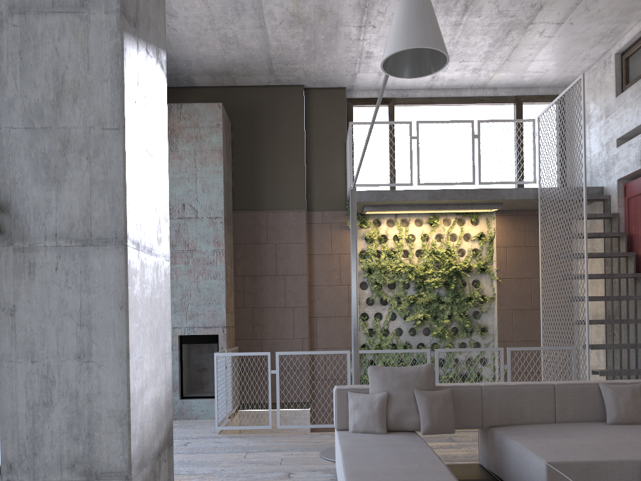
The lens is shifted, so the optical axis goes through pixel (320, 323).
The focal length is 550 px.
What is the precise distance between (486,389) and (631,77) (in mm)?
5482

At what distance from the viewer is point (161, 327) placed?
207 cm

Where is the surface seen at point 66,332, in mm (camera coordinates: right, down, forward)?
(-790, 28, 1705)

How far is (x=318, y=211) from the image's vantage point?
880 centimetres

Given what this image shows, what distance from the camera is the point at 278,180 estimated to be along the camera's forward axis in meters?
8.68

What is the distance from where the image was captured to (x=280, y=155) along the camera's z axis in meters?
8.68

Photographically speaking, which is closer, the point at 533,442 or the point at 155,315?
the point at 155,315

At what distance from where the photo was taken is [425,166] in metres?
8.96

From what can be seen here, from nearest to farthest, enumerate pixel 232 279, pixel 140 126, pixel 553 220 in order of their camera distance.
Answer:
pixel 140 126, pixel 553 220, pixel 232 279

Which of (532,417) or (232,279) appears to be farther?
(232,279)

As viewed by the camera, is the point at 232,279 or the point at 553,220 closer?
the point at 553,220

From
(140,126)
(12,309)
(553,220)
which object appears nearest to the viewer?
(12,309)

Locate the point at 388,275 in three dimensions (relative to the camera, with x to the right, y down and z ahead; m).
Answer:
(1.10, -0.78, 8.91)

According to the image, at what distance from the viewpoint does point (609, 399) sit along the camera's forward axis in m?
4.54

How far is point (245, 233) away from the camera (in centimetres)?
866

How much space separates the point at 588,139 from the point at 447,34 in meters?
2.84

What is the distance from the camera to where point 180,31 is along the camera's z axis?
7.06m

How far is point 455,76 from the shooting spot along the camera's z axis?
27.8 feet

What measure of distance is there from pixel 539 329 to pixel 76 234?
27.1 ft

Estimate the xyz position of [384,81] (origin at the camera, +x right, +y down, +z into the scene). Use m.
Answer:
(0.50, -1.89, 4.31)

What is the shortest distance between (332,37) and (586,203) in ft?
12.8

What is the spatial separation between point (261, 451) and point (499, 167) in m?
6.15

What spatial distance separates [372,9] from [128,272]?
6.23 meters
